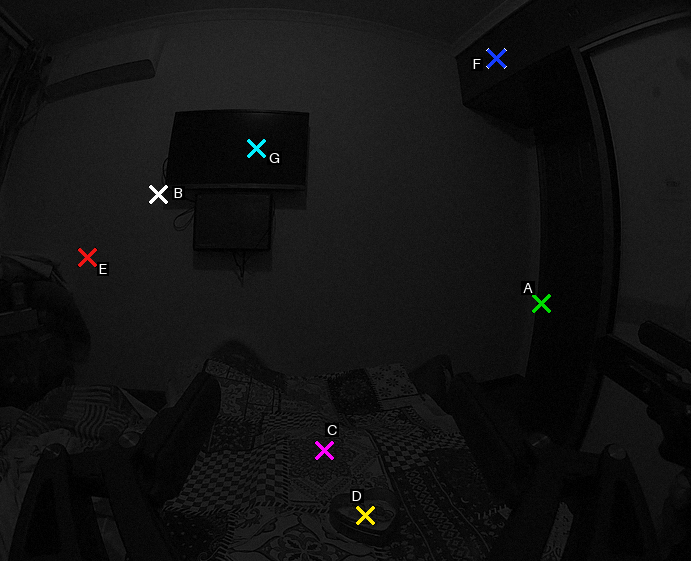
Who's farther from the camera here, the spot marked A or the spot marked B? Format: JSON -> {"result": "spot marked A"}
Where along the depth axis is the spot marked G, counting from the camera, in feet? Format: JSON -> {"result_ft": 5}
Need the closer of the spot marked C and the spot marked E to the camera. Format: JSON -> {"result": "spot marked C"}
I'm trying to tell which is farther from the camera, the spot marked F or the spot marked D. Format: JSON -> {"result": "spot marked F"}
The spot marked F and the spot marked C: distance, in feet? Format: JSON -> {"result_ft": 7}
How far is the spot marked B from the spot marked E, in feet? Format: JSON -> {"result_ft": 2}
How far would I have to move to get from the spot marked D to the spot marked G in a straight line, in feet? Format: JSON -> {"result_ft": 5}
